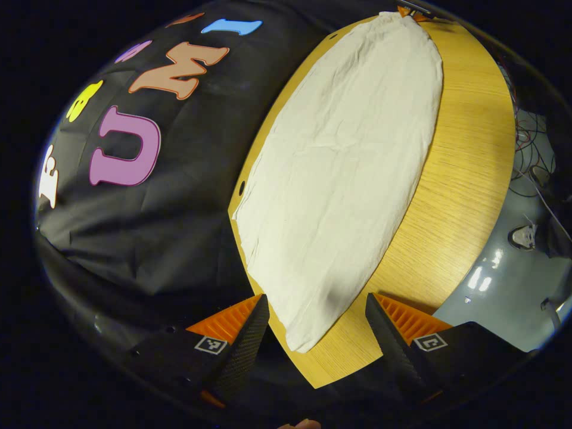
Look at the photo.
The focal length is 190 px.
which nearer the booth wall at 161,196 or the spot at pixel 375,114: spot at pixel 375,114
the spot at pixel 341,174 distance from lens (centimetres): 19.8
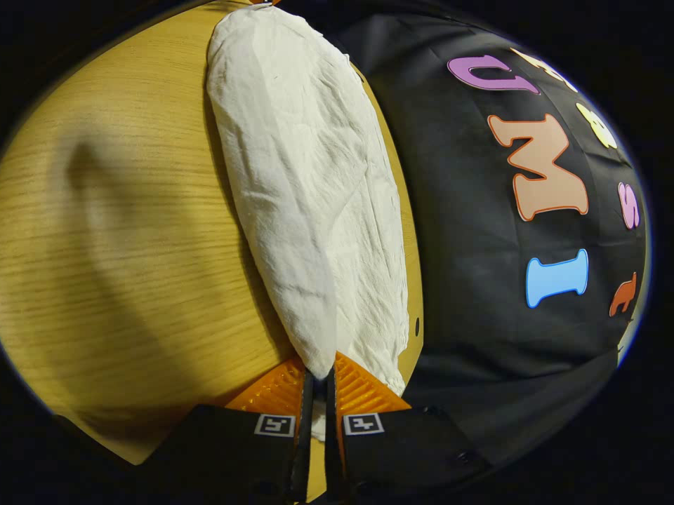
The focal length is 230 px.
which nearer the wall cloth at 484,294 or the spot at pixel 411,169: wall cloth at 484,294
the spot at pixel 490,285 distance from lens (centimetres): 57.9
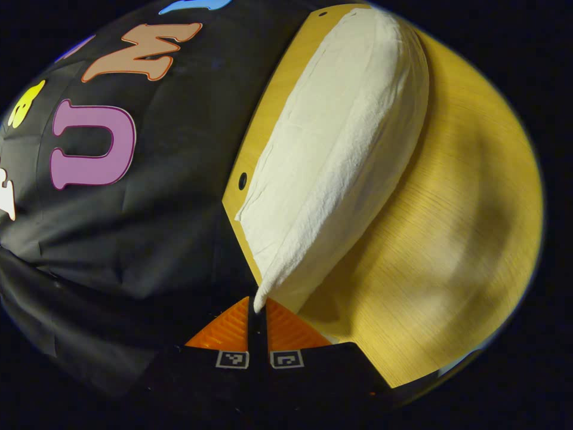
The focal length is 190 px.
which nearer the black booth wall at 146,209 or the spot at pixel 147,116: spot at pixel 147,116
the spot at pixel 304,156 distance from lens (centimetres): 30.7
